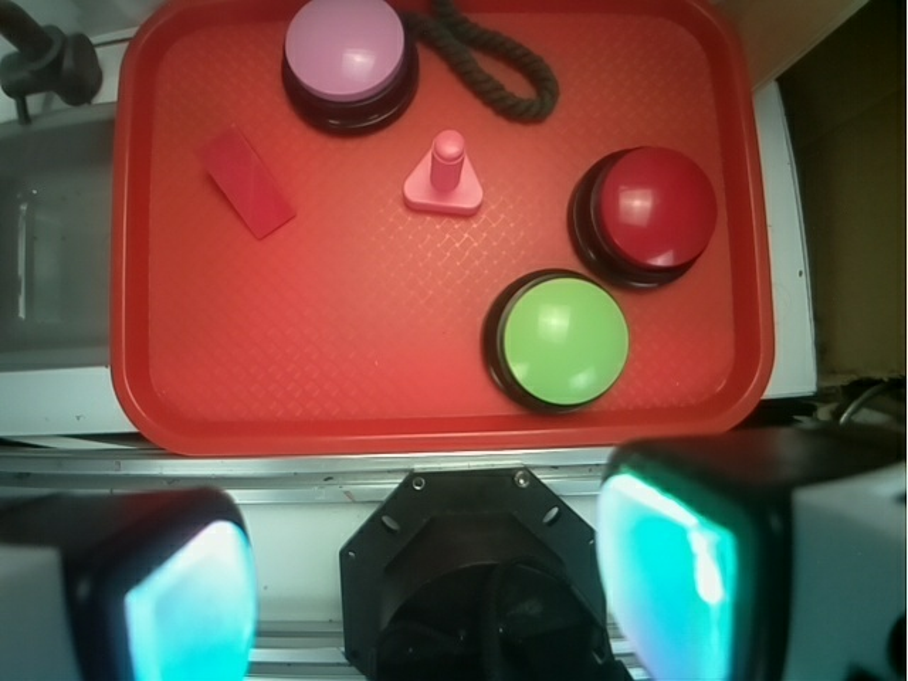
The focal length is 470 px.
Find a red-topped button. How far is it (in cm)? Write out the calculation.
Position in the image: (653, 207)
Edge pixels: (654, 148), (654, 275)
Span in the image = 275 − 148 = 127 px
Real span ≈ 7.4 cm
Distance = focal length × real span ÷ span in the image = 470 × 7.4 ÷ 127 = 27.4 cm
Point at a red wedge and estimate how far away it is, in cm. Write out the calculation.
Position in the image: (246, 183)
Edge pixels: (214, 139), (278, 227)
Span in the image = √((278 − 214)² + (227 − 139)²) = 109 px
Real span ≈ 6.6 cm
Distance = focal length × real span ÷ span in the image = 470 × 6.6 ÷ 109 = 28.5 cm
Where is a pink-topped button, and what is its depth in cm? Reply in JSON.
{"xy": [346, 57], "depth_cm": 26.1}
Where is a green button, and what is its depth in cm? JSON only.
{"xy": [563, 336], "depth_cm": 26.0}
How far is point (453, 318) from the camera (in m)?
0.294
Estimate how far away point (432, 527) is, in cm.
25.9
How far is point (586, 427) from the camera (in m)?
0.281
